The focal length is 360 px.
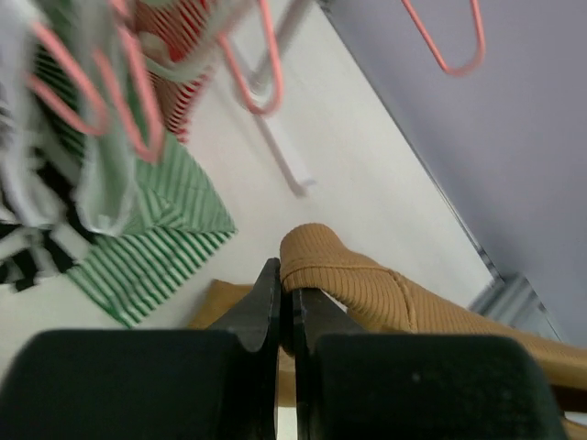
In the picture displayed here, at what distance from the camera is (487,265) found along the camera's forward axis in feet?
2.336

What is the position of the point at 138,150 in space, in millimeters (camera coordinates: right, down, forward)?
(-65, -30, 148)

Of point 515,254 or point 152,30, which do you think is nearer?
point 152,30

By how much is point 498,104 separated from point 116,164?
0.645 m

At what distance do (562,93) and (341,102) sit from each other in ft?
1.148

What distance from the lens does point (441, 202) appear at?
0.690 metres

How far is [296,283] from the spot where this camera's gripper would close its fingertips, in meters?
0.037

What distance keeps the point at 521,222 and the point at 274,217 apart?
1.619 feet

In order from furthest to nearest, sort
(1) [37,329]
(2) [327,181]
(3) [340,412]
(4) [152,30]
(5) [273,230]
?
(2) [327,181], (5) [273,230], (1) [37,329], (4) [152,30], (3) [340,412]

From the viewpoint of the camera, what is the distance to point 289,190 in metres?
0.540

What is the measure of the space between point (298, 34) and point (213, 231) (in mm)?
460

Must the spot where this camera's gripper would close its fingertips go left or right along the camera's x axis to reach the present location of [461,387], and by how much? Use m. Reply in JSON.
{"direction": "right", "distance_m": 0.016}

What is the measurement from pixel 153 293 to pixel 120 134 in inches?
8.98

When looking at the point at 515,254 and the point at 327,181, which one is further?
the point at 515,254

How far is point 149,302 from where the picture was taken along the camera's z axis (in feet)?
1.265

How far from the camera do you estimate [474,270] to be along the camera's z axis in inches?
26.26

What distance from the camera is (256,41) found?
61.4 centimetres

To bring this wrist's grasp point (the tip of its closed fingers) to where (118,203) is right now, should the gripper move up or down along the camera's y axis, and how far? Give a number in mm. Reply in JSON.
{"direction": "up", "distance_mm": 32}

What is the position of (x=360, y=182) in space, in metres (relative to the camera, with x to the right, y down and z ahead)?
(0.113, -0.069, 0.612)

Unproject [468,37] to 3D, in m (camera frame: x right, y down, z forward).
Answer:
(0.303, -0.325, 0.617)

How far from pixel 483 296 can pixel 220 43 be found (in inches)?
25.70

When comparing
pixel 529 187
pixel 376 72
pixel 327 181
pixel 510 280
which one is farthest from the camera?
pixel 376 72

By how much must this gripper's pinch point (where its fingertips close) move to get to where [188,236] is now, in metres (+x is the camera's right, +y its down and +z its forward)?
(-0.117, -0.005, 0.250)

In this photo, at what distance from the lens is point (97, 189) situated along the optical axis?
223 millimetres

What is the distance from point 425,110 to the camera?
2.393 ft

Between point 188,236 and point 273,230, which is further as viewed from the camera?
point 273,230

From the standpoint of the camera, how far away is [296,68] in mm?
635
